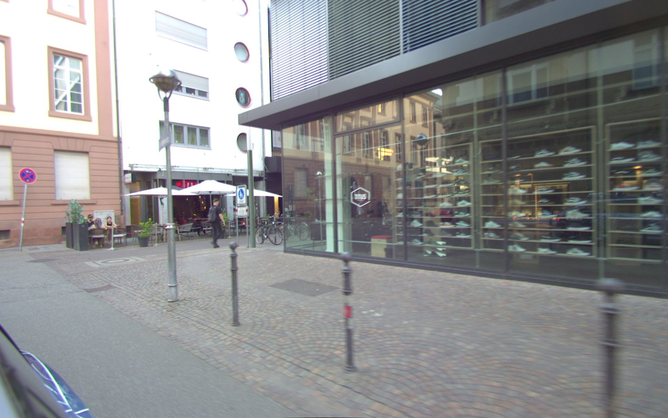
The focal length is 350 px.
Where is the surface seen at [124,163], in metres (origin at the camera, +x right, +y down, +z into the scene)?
(-10.21, -2.16, 17.32)

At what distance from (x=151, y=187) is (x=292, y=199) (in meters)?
9.45

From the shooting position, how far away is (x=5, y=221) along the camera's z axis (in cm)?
1413

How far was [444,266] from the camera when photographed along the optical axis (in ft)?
22.5

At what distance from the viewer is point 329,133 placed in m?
9.61

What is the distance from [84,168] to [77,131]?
166cm

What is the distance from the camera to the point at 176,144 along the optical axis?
1946 cm

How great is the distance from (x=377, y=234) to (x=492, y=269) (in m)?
3.51

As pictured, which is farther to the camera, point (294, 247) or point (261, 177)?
point (261, 177)

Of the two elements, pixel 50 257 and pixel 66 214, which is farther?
pixel 66 214

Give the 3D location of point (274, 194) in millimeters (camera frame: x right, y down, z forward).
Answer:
(-3746, -900, 23947)

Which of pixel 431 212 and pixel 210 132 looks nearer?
pixel 431 212

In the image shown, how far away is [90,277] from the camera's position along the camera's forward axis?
8066 mm

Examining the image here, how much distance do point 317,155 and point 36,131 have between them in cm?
1722

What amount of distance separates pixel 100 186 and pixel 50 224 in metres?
2.55

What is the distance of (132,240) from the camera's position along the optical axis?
1702 centimetres

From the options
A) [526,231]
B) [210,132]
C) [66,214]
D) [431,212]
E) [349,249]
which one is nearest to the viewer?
[526,231]

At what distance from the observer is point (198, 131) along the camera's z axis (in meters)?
20.4

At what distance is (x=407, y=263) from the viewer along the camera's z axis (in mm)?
7389

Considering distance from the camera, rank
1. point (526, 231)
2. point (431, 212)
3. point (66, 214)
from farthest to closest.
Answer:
point (66, 214) → point (431, 212) → point (526, 231)

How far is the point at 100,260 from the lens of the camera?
1037cm

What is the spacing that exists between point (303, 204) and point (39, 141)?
1556 centimetres

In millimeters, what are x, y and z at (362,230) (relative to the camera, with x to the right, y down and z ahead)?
(962, 632, 10049)
